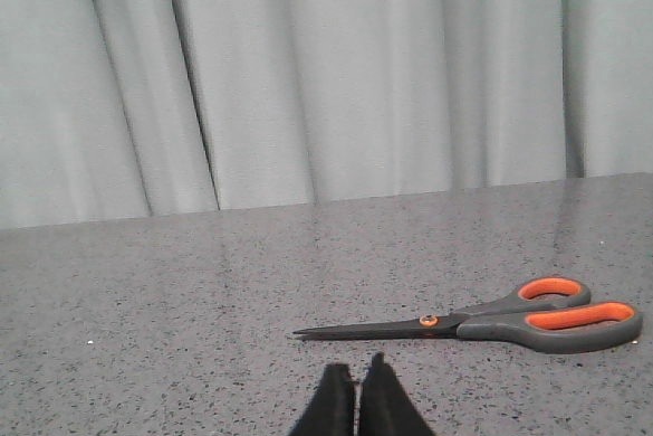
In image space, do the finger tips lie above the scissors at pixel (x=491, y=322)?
no

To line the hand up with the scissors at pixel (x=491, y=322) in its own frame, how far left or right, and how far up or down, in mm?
right: 80 millimeters, down: 81 millimeters

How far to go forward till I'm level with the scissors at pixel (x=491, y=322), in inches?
7.3 inches

